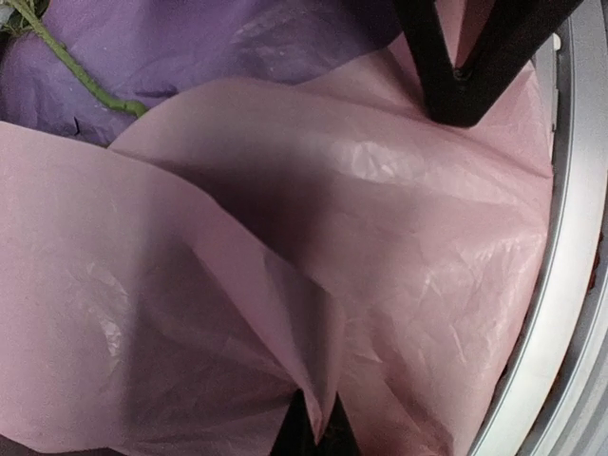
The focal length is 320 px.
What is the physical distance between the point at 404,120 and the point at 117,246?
0.113 m

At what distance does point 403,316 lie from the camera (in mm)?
93

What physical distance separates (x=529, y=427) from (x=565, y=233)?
78 mm

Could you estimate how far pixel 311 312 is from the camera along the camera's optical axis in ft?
0.314

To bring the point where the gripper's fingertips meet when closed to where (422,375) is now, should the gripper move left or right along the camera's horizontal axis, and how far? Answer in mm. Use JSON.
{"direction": "right", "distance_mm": 34}

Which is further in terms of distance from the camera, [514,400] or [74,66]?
[74,66]

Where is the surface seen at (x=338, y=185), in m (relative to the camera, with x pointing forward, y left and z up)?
(0.095, -0.008, 0.016)

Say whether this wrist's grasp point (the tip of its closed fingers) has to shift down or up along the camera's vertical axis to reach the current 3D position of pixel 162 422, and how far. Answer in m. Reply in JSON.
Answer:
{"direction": "down", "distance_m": 0.021}

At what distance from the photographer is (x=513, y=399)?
0.095 meters

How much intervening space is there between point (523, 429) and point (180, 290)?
0.145m

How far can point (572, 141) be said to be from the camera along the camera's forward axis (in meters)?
0.087

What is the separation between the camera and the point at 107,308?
10.8 cm

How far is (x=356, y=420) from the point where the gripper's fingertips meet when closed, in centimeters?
1.6

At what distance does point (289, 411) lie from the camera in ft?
0.273

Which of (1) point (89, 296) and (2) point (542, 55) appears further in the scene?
(1) point (89, 296)

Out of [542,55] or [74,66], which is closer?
[542,55]

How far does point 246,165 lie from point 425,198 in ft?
0.186

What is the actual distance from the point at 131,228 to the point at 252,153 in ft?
0.181

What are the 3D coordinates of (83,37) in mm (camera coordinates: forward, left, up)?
(121, 126, 110)

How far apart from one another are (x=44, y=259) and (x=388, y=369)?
0.496ft

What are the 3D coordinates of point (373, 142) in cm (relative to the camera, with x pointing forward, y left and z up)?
(9.2, -1.9, 2.9)

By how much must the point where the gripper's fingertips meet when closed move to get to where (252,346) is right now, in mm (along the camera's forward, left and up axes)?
(4, 20, 18)

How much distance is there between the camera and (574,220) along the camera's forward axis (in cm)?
8.8

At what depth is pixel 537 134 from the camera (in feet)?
0.292

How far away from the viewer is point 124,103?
11.5cm
